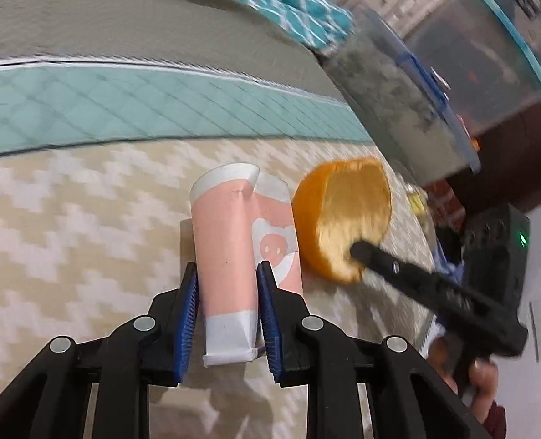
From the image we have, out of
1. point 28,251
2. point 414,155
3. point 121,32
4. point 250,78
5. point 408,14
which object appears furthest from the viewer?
point 408,14

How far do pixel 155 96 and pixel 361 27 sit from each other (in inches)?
24.29

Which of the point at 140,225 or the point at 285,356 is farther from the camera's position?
the point at 140,225

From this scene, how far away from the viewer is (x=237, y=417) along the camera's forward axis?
0.415ft

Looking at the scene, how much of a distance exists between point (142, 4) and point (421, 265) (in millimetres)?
541

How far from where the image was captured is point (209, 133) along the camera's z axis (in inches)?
8.16

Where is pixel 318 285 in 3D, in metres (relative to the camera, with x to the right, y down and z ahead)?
(0.038, 0.052, 0.215)

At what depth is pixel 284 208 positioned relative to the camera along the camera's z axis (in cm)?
14.7

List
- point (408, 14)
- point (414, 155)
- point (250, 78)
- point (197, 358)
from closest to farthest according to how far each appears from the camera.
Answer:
point (197, 358)
point (250, 78)
point (414, 155)
point (408, 14)

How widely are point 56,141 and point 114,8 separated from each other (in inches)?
8.37

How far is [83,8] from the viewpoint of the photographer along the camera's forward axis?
0.584 feet

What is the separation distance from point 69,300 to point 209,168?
0.418ft

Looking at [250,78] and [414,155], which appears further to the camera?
[414,155]

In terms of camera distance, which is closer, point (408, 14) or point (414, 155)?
point (414, 155)

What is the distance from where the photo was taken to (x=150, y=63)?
0.202 meters

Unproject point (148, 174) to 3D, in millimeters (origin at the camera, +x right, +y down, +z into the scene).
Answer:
(-73, -27, 155)

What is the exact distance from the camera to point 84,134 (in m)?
0.135

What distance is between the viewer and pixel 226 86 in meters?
0.256

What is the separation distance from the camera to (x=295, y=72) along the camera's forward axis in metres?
0.405

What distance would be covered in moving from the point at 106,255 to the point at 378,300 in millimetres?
254

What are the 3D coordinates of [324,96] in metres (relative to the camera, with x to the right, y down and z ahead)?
(0.094, -0.203, 0.431)

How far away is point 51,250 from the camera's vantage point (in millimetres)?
100

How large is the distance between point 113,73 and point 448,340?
13.24 inches
